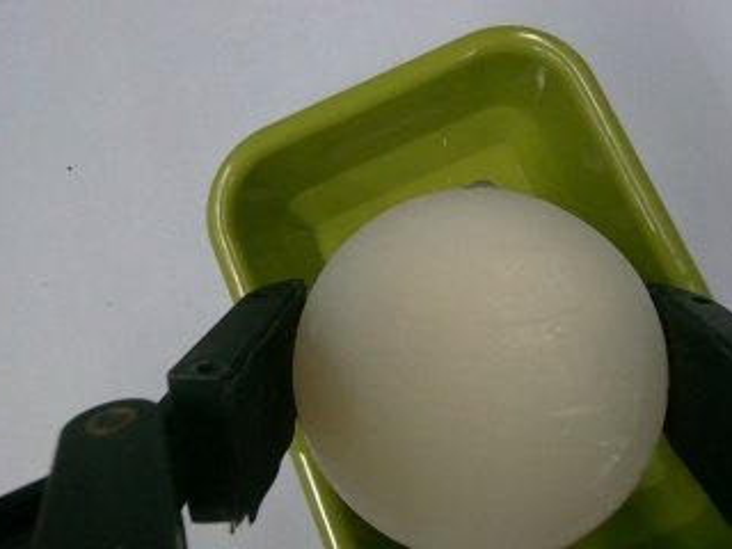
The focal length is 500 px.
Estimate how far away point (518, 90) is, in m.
0.121
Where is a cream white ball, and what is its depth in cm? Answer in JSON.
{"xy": [481, 346], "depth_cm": 7.1}
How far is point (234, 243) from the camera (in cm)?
11.0
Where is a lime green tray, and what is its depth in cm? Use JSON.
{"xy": [492, 110], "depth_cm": 12.7}
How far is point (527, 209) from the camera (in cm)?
7.8
